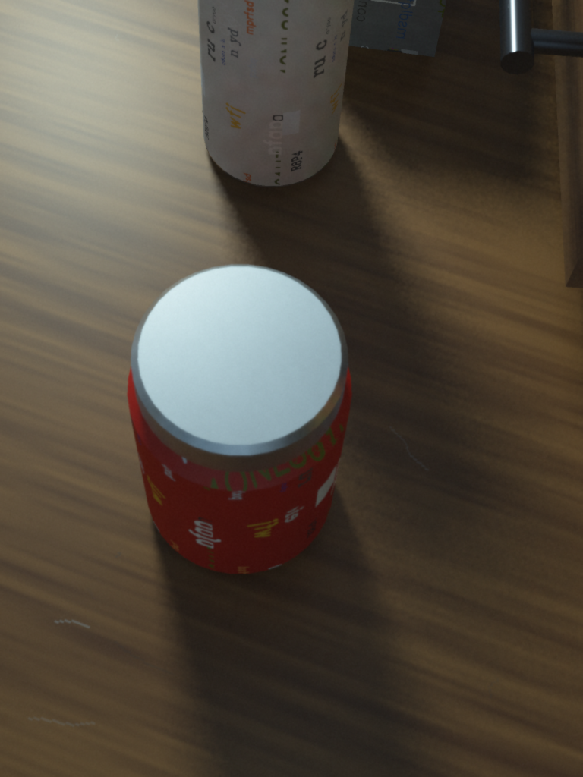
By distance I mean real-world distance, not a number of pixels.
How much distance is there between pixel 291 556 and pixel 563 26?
0.770 feet

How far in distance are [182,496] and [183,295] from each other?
0.056 meters

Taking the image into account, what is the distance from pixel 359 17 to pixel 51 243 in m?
0.156

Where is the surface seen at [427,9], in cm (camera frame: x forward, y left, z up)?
(45.8, -5.4, 15.1)

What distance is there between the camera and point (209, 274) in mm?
313

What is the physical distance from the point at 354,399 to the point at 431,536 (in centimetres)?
5.6

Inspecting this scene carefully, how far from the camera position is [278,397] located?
29.7 cm

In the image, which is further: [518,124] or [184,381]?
[518,124]

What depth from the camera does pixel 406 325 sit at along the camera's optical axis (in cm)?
42.2

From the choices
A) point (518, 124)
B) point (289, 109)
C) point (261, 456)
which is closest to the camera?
point (261, 456)

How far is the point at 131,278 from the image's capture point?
42.6cm

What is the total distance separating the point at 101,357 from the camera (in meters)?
0.411

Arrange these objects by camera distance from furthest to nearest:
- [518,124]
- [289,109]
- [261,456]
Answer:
[518,124] → [289,109] → [261,456]

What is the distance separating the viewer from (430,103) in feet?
1.541

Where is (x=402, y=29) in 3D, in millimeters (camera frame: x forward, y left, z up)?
(469, -45, 146)

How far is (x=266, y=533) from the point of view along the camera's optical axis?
339mm

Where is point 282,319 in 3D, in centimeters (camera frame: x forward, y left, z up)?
(30.8, 0.3, 1.8)

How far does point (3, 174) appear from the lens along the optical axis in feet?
1.460

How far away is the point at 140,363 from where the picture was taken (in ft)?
0.985

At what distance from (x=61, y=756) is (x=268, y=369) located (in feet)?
0.462

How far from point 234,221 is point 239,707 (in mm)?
183

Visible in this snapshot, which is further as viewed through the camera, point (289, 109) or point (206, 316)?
point (289, 109)
